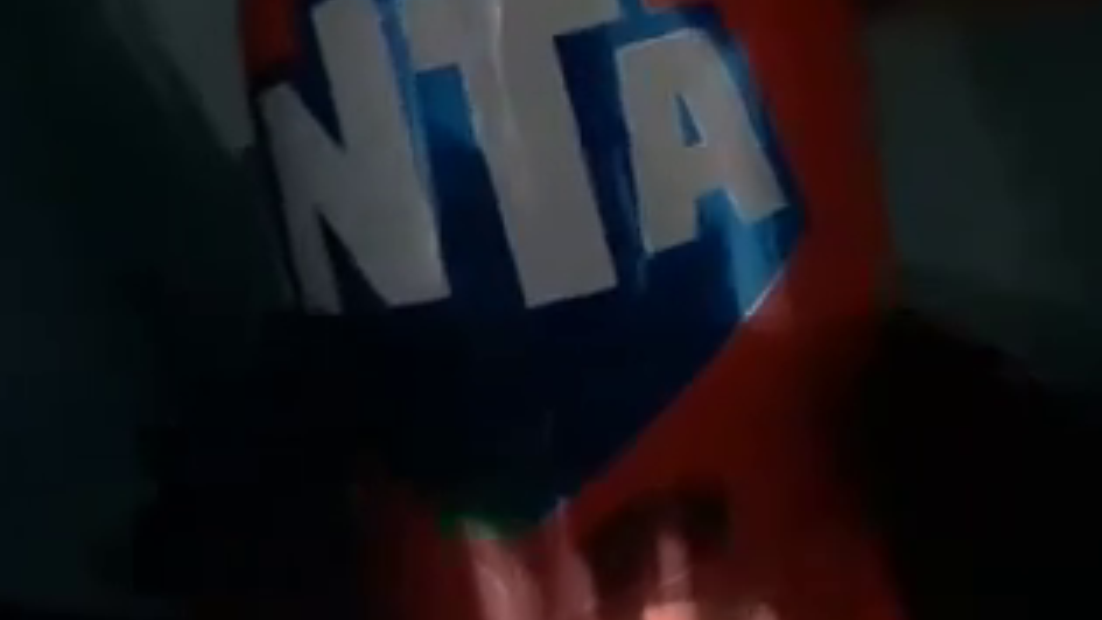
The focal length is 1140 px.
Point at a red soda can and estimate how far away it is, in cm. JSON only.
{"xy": [551, 8], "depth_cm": 8.9}
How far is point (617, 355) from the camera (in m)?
0.089
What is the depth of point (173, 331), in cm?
15.9
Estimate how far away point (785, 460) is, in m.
0.089
